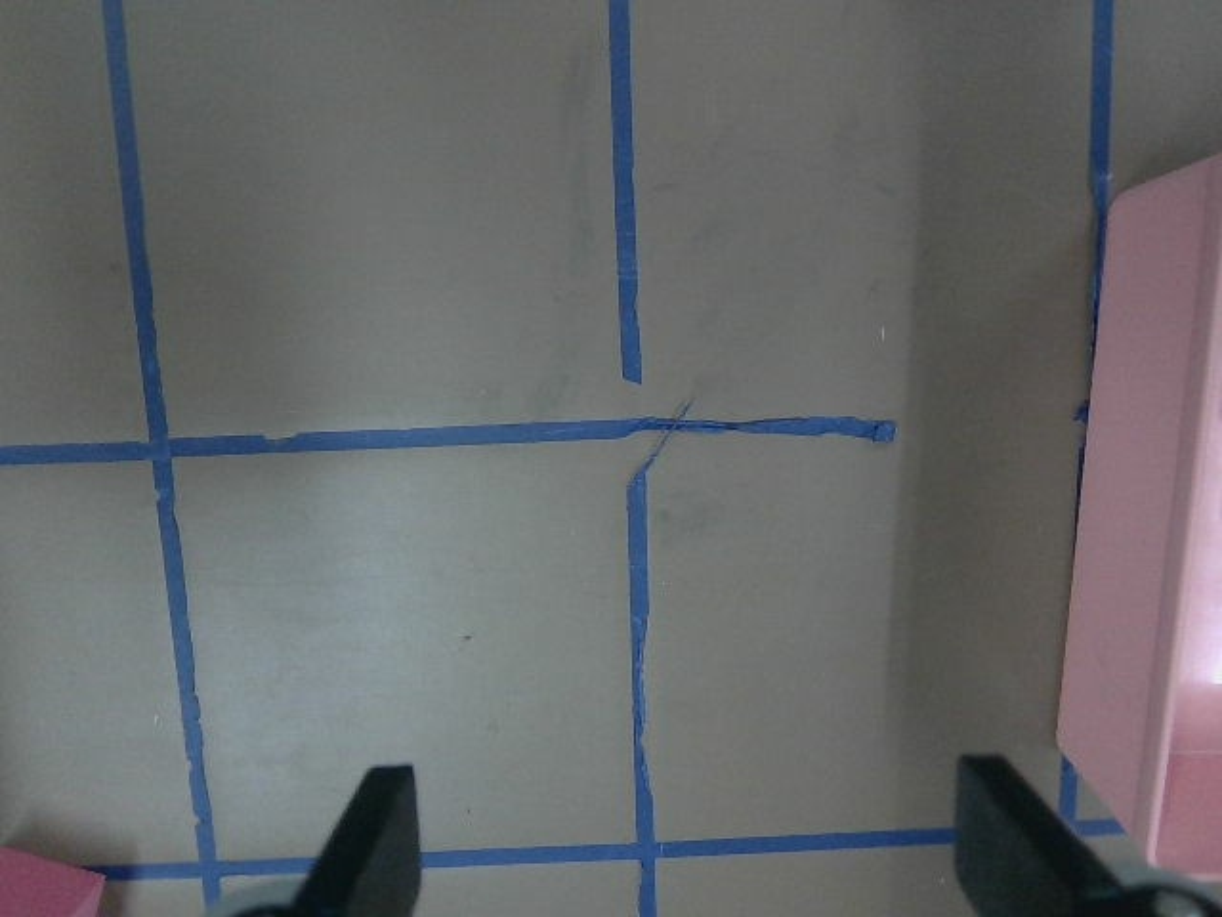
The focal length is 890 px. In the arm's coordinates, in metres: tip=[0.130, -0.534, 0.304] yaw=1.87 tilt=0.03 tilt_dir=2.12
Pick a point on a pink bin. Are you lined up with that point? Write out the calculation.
Pink bin: pixel (1138, 730)
Spot straight below the gripper: (628, 515)
Gap right in the image ≈ 0.228 m
Gap up in the image ≈ -0.091 m
Image right, in the arm's axes = (cos(yaw), sin(yaw)) = (cos(1.87), sin(1.87)) = (-0.295, 0.956)
Image up, in the arm's axes = (-sin(yaw), cos(yaw)) = (-0.956, -0.295)
Move = gap right · image right + gap up · image up = 0.228 · (-0.295, 0.956) + (-0.091) · (-0.956, -0.295) = (0.020, 0.245) m
Goal = tip + move = (0.130, -0.534) + (0.020, 0.245) = (0.150, -0.289) m
Length of the move = √(0.020² + 0.245²) = 0.246 m
Lined up (within 0.02 m)? 0.246 ≥ 0.02, so no
